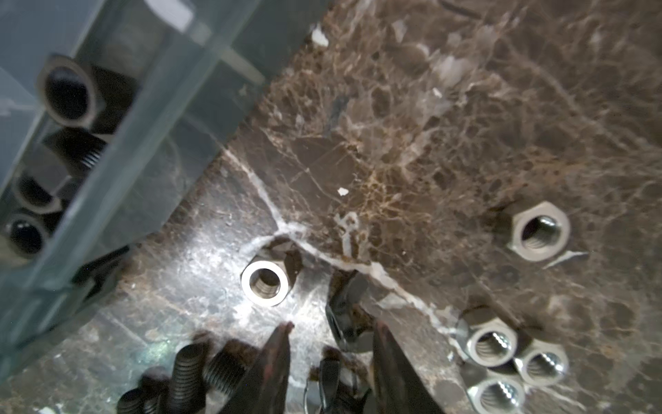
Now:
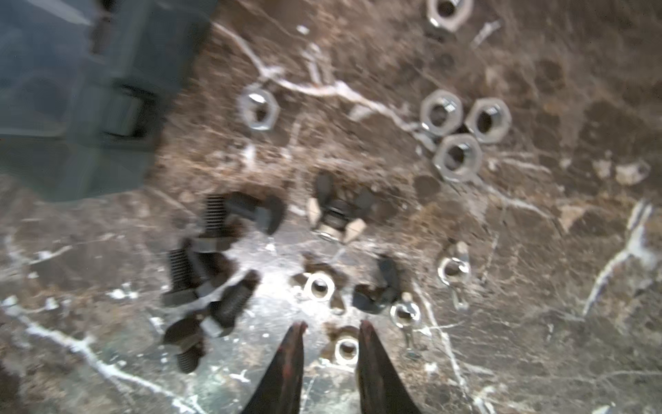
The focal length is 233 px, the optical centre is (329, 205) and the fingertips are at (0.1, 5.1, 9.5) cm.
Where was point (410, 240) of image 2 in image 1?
out of view
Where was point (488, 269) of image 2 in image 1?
out of view
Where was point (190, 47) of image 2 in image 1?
[191, 176]
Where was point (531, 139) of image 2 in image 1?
[575, 375]
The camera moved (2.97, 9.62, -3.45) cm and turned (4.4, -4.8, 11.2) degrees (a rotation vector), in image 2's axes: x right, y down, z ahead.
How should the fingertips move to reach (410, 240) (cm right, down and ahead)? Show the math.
Same point in image 1: out of view, so can't triangulate
Estimated depth ~ 14.9 cm
Right of the camera = (x - centre x) * depth / focal length = (410 - 329) * 14.9 / 233 = 5.2 cm
Down from the camera = (y - centre y) * depth / focal length = (240 - 205) * 14.9 / 233 = 2.2 cm
From the fingertips = (right, down, depth) - fingertips = (5.2, 2.2, 14.9) - (0.1, 5.1, 9.5) = (5.1, -2.9, 5.4) cm
Would closing now pinch that exact spot? no
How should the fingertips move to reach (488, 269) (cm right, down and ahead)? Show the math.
Same point in image 1: out of view, so can't triangulate
Estimated depth ~ 14.7 cm
Right of the camera ~ 10.0 cm
Down from the camera ~ 3.8 cm
From the fingertips = (right, down, depth) - fingertips = (10.0, 3.8, 14.7) - (0.1, 5.1, 9.5) = (9.9, -1.3, 5.2) cm
Would closing now pinch that exact spot? no
